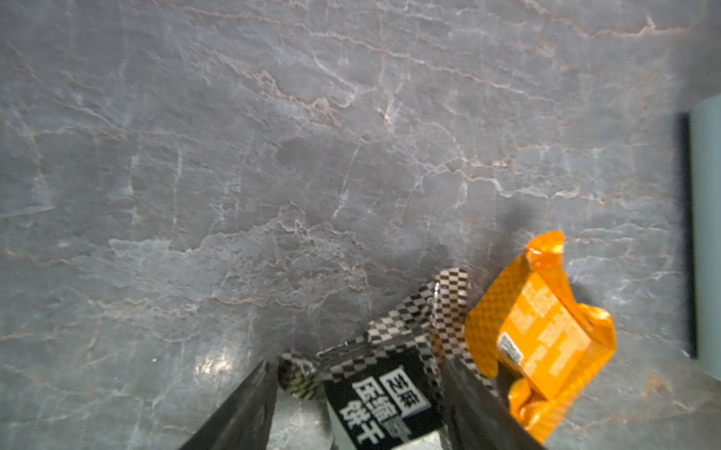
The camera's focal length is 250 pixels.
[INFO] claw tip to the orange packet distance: 81 millimetres
